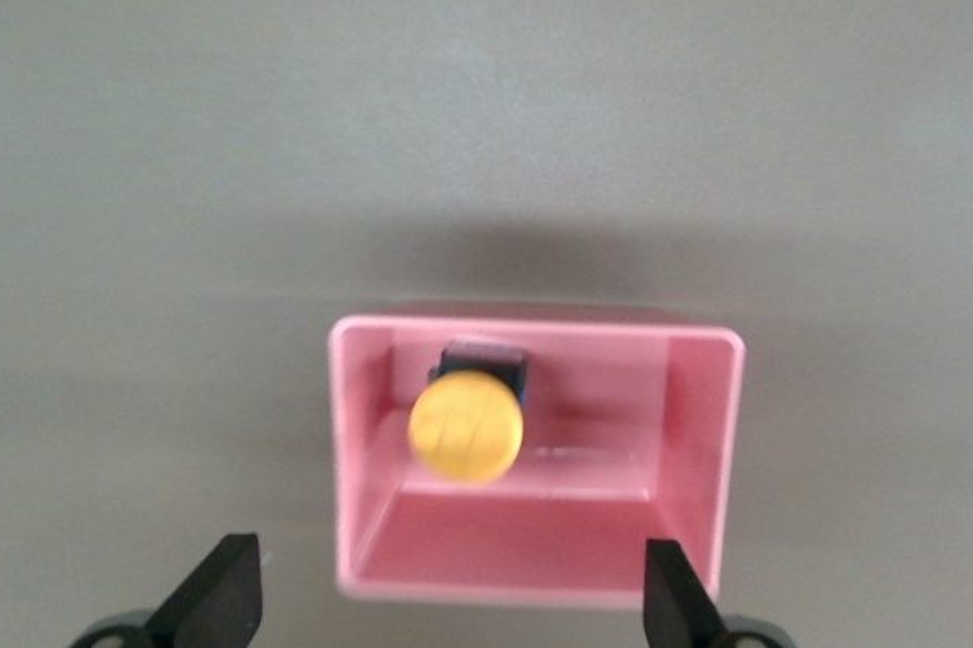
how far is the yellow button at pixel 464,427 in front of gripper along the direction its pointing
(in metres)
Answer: 0.061 metres.
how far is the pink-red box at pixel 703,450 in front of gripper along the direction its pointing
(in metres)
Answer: 0.090 metres.
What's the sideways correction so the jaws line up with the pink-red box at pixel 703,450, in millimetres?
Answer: 90 millimetres right.
